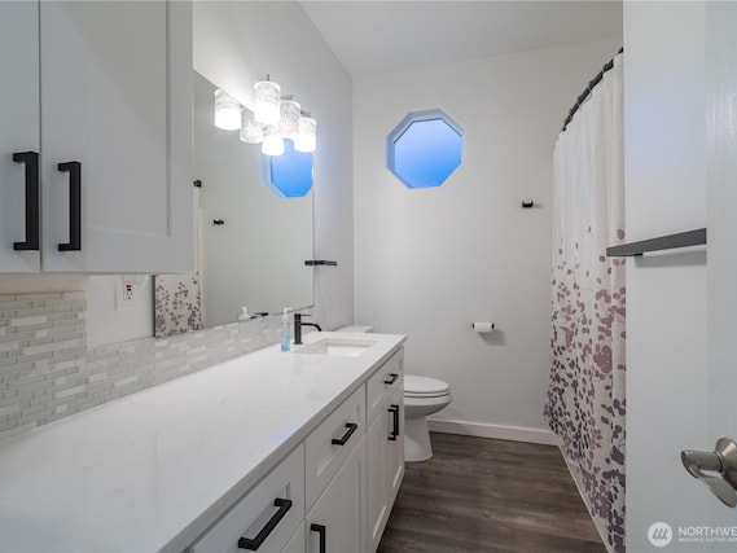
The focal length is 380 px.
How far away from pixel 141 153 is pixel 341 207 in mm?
2090

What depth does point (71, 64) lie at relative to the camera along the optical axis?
620 mm

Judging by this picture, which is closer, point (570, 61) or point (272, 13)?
point (272, 13)

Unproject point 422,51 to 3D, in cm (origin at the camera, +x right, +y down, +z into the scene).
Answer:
(37, -157, 270)

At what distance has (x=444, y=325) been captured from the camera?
9.58ft

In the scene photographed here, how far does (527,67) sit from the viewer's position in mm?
2734

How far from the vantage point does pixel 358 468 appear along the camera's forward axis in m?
1.30

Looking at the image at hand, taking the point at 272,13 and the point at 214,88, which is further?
the point at 272,13

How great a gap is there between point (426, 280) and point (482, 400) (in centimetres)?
97

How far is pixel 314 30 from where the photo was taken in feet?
7.85

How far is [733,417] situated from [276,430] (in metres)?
0.77

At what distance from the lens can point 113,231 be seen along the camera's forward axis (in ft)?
2.28

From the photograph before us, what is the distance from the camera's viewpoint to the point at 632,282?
4.03 ft

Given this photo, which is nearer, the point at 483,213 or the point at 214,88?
the point at 214,88

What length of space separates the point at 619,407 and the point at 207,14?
215 centimetres

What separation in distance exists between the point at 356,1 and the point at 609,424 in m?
2.48

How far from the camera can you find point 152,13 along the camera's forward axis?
0.78 metres

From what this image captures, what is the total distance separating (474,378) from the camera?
2869 mm

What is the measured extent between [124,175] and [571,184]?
2158 millimetres

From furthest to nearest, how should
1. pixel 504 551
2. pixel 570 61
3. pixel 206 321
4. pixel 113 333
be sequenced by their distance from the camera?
pixel 570 61, pixel 504 551, pixel 206 321, pixel 113 333

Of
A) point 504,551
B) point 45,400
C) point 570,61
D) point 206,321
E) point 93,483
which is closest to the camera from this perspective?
point 93,483

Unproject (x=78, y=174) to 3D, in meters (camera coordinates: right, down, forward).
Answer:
(-0.46, -0.16, 0.59)

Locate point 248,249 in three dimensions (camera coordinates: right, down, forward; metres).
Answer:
(-0.54, -0.12, 1.69)
